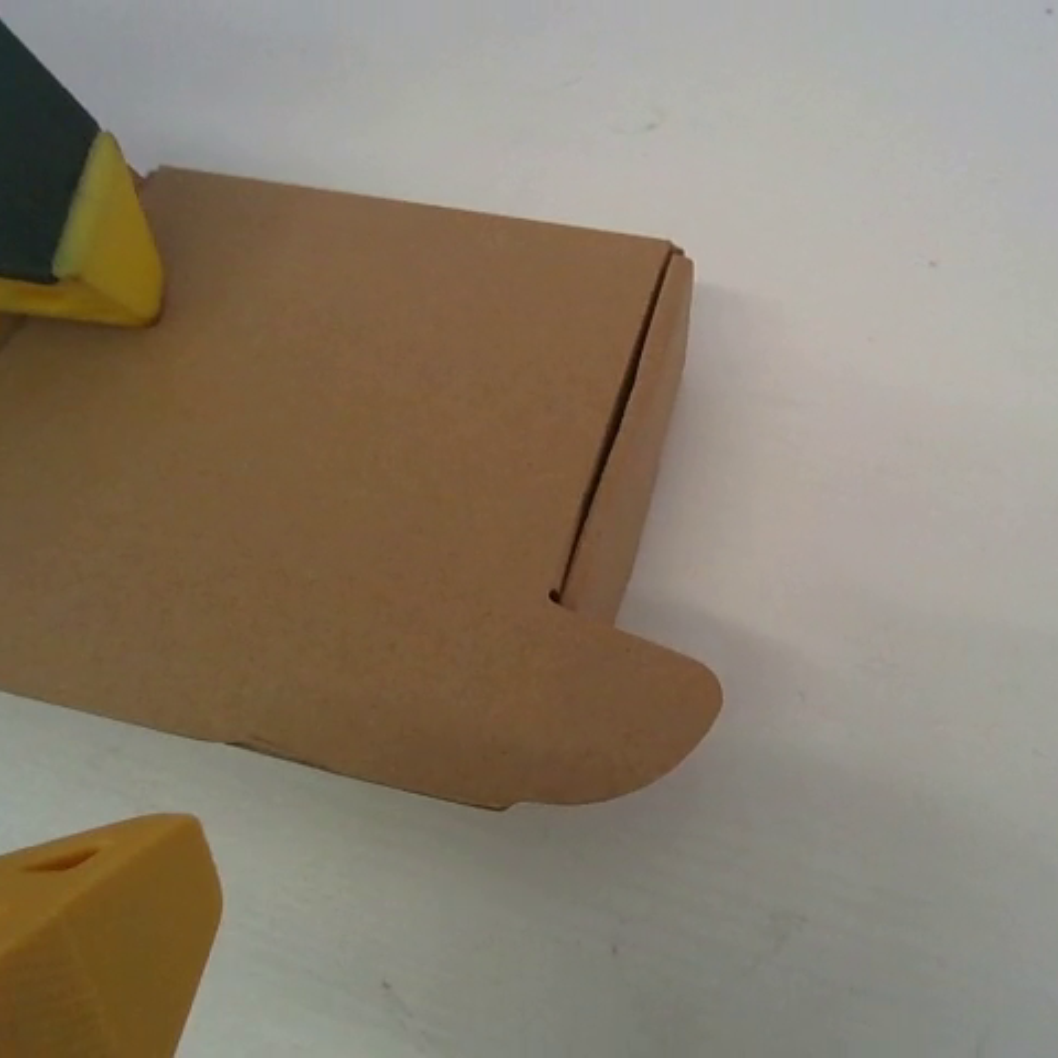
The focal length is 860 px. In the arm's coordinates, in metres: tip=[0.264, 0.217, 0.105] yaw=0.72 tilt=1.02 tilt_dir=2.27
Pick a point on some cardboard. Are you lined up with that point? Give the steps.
Cardboard: pixel (314, 519)
Going straight down, the gripper lands at: (655, 947)
Gap right in the picture: about -0.062 m
Gap up in the picture: about 0.066 m
Picture right, in the arm's axes = (cos(yaw), sin(yaw)) = (cos(0.72), sin(0.72)) = (0.752, 0.659)
Picture up, in the arm's axes = (-sin(yaw), cos(yaw)) = (-0.659, 0.752)
Move = gap right * picture right + gap up * picture up = -0.062 * (0.752, 0.659) + 0.066 * (-0.659, 0.752) = (-0.090, 0.009) m
Goal = tip + move = (0.264, 0.217) + (-0.090, 0.009) = (0.174, 0.226) m
Distance to move = sqrt((-0.090)^2 + 0.009^2) = 0.090 m
Lined up (within 0.02 m)? 0.090 >= 0.02, so no
